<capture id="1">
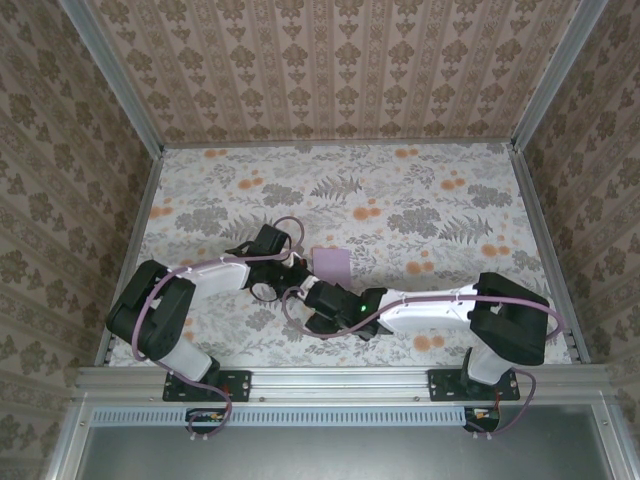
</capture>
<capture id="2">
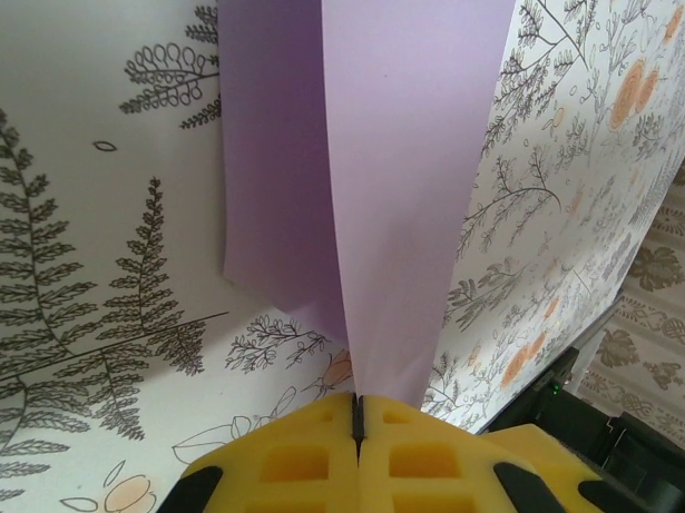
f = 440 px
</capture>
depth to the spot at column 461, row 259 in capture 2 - 18.3 cm
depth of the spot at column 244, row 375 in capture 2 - 11.7 cm
